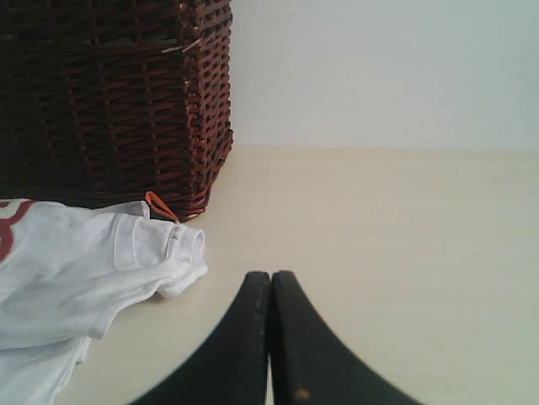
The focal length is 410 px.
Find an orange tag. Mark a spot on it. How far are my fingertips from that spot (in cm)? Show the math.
Where the fingertips would meet: pixel (266, 296), depth ≈ 12.0 cm
Orange tag: pixel (154, 202), depth ≈ 46.8 cm
Forward = object depth - fingertip depth = 46.8 - 12.0 = 34.8 cm
Right of the fingertips ≈ -12.7 cm
Down from the fingertips ≈ -1.3 cm
Distance = √(forward² + right² + down²) = √(34.8² + (-12.7)² + (-1.3)²) = 37.1 cm
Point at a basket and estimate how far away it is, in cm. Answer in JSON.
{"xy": [114, 88], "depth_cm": 42.5}
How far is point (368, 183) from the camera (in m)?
0.567
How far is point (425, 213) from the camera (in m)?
0.508
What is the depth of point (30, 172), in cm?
49.8
